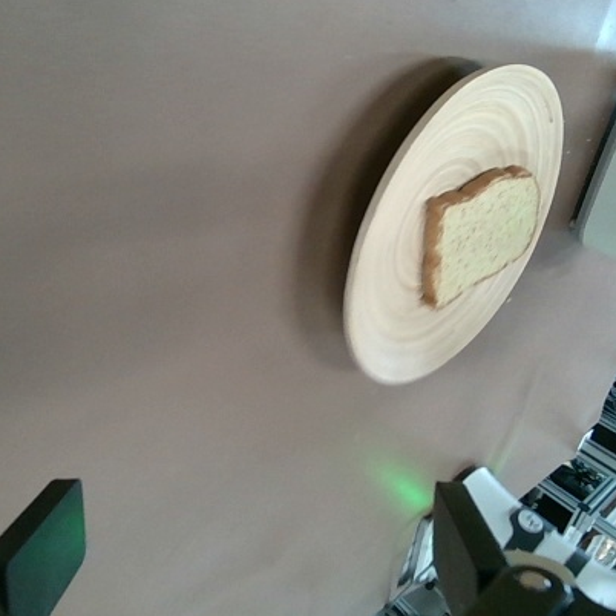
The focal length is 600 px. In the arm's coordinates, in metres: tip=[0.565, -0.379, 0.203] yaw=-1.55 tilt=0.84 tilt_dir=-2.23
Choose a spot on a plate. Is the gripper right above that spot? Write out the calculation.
Plate: at (405, 325)
Where the gripper would land: (2, 251)
Gap right in the picture ≈ 0.309 m
Gap up in the picture ≈ -0.188 m
Picture right, in the arm's axes = (cos(yaw), sin(yaw)) = (cos(-1.55), sin(-1.55)) = (0.021, -1.000)
Picture up, in the arm's axes = (-sin(yaw), cos(yaw)) = (1.000, 0.021)
Move = gap right * picture right + gap up * picture up = 0.309 * (0.021, -1.000) + (-0.188) * (1.000, 0.021) = (-0.182, -0.313) m
Goal = tip + move = (0.565, -0.379) + (-0.182, -0.313) = (0.383, -0.692) m
Distance to move = sqrt((-0.182)^2 + (-0.313)^2) = 0.362 m
Lined up (within 0.02 m)? 0.362 >= 0.02, so no
